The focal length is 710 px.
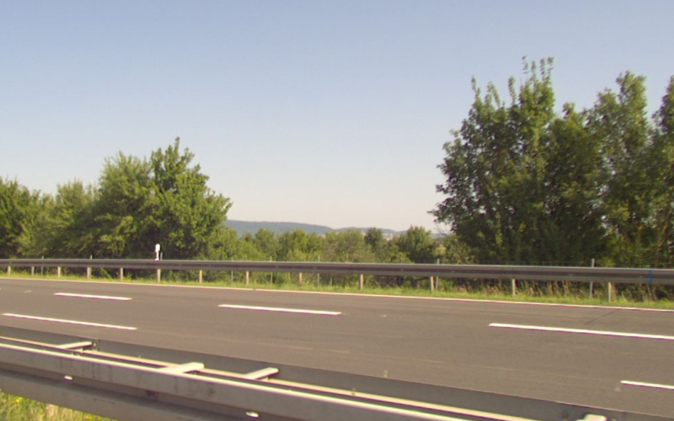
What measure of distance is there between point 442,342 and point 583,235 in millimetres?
11573

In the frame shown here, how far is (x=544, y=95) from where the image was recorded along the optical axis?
21.1 meters

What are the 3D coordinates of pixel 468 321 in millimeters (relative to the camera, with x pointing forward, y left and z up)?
(12727, -2175, -1862)

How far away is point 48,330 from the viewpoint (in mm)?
11916

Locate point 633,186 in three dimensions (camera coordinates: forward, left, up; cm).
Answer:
(1995, -745, 59)

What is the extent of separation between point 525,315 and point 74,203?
25657 mm

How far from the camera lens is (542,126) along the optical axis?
21.7m

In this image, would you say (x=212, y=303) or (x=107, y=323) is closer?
(x=107, y=323)

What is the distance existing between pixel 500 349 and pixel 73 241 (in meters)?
26.0

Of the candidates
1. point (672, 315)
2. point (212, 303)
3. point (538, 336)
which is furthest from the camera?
point (212, 303)

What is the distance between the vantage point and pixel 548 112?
21.9 meters

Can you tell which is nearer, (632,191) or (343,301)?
(343,301)

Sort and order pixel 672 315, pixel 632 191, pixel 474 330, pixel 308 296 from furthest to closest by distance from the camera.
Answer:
pixel 632 191, pixel 308 296, pixel 672 315, pixel 474 330

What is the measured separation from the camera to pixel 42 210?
130ft

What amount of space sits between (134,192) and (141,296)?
1359 cm

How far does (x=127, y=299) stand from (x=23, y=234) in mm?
24751

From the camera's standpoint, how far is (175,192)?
31.0m

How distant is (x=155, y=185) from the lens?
31.6 meters

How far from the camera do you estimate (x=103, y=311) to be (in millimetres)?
14653

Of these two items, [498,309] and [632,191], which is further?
[632,191]

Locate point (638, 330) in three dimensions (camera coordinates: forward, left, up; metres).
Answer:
(11.95, -4.56, -1.81)

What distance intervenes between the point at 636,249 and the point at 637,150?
4847 mm

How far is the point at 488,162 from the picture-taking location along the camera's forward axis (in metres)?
21.4
